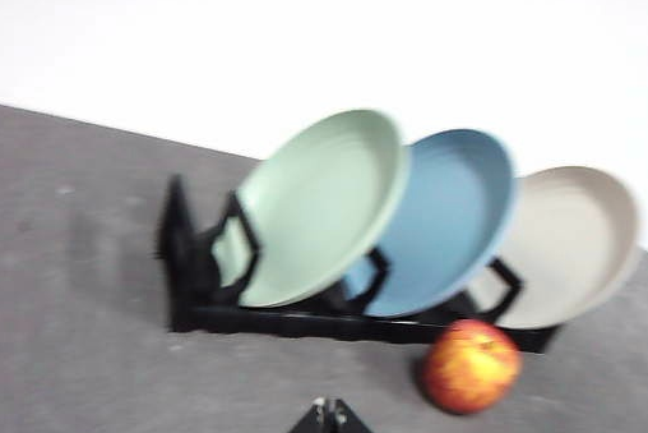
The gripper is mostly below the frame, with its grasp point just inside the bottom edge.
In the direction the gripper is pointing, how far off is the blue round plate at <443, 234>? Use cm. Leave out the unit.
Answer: 39.1
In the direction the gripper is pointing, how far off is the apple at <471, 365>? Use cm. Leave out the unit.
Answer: 28.7
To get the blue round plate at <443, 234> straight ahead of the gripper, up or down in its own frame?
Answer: down
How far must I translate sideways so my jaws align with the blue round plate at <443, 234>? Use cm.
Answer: right 10.2
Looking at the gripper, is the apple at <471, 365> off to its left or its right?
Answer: right
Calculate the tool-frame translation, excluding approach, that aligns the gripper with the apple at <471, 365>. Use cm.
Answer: right 10.9, down 13.1
